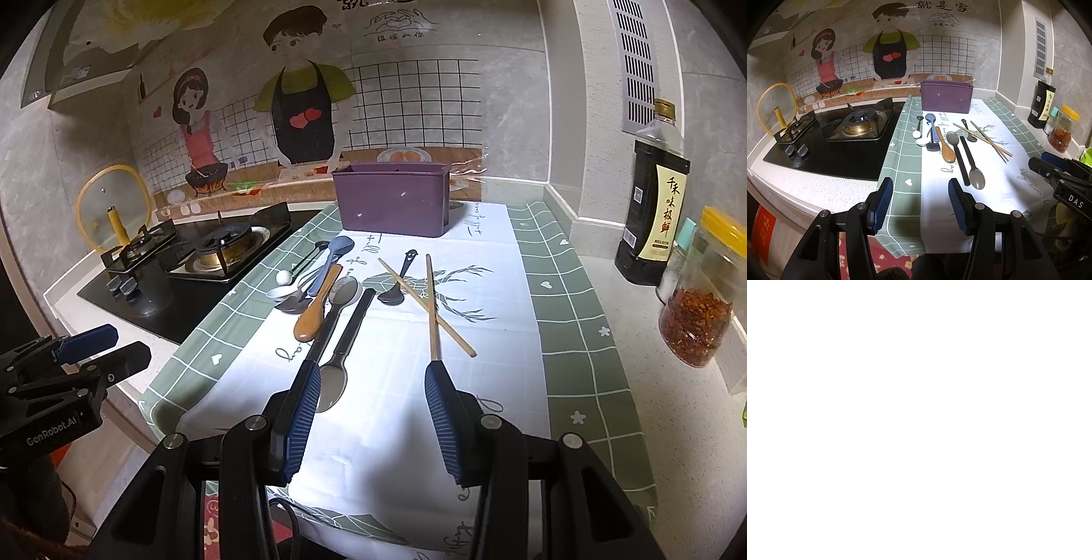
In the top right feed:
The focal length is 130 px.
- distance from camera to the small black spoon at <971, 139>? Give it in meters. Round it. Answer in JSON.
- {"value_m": 0.34}
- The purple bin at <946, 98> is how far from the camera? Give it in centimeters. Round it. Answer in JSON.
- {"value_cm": 44}
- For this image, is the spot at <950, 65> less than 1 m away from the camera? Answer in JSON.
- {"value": true}
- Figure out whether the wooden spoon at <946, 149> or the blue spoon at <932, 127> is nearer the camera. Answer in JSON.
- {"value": "wooden spoon"}
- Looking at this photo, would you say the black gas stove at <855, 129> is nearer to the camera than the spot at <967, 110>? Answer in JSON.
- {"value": true}
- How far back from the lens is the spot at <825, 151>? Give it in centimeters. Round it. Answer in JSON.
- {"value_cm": 32}
